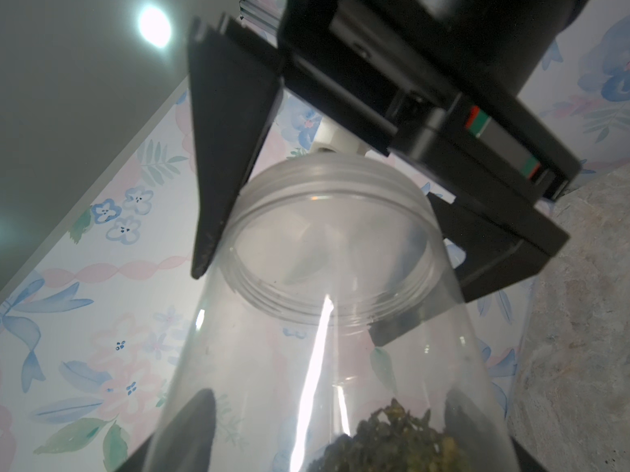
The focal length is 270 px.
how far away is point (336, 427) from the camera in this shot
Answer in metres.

~0.053 metres.

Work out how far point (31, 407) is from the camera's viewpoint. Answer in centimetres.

~48.2 centimetres.

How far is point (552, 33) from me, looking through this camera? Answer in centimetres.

~6.5 centimetres.

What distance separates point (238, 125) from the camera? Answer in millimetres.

~64 millimetres.

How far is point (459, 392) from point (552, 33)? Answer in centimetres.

~8.6 centimetres.

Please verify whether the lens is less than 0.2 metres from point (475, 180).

Yep.

